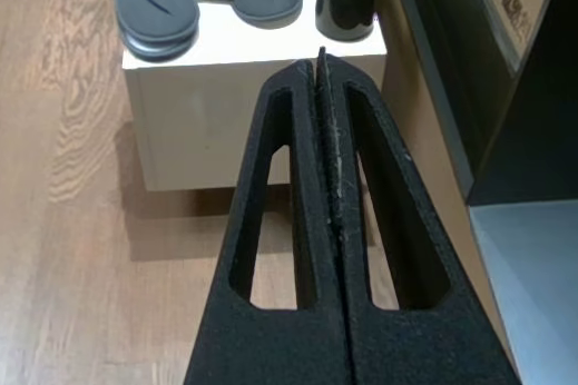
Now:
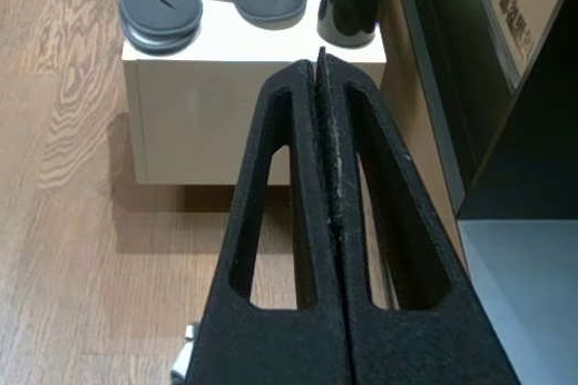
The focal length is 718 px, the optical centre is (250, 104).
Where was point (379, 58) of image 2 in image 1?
[379, 50]
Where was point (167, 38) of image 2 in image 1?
[166, 44]
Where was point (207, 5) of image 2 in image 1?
[204, 8]
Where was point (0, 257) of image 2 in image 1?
[16, 273]
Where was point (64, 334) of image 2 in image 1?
[84, 345]
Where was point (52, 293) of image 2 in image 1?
[70, 305]
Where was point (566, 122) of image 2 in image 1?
[569, 102]
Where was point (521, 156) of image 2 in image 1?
[527, 138]
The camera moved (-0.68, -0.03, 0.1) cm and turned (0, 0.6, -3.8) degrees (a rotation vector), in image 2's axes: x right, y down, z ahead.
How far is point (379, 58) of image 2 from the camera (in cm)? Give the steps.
Match in image 1: (379, 50)
Lens distortion: small
With the camera's turn undone = (379, 50) rotated by (0, -0.6, 3.8) degrees = (375, 59)
Shift in x = 375 − 379 = -4 px, too small to triangulate
Depth ≈ 104.8 cm
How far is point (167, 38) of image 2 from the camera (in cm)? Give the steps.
Match in image 1: (166, 44)
Lens distortion: small
With the camera's turn undone = (166, 44) rotated by (0, -0.6, 3.8) degrees = (163, 38)
Shift in x = 163 − 167 = -4 px, too small to triangulate
Depth ≈ 101.4 cm
